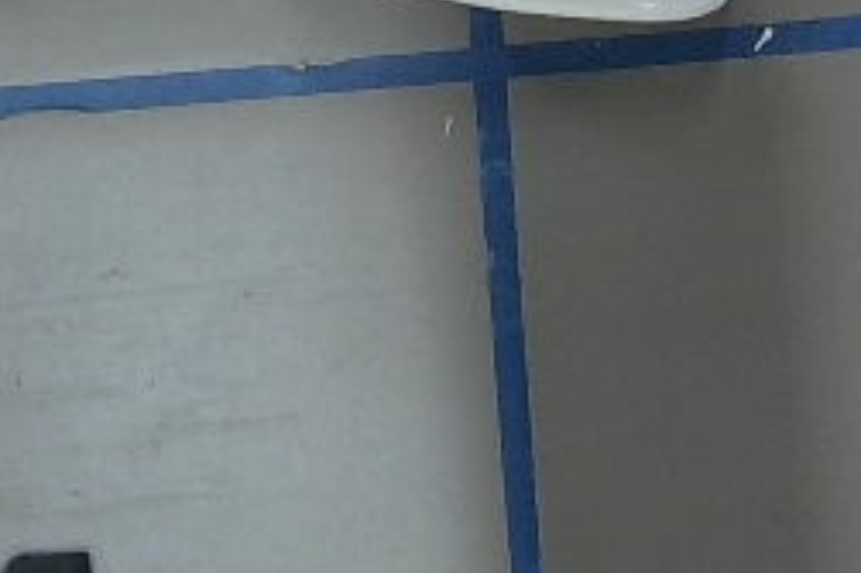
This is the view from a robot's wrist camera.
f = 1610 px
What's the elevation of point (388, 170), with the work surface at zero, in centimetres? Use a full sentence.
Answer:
Measured up from the work surface, point (388, 170) is at 0.0 cm.
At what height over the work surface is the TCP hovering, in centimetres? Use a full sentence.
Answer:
The fingertips are 32.4 cm off the work surface.
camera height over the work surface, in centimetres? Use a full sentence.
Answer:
The camera is 47.3 cm above the work surface.
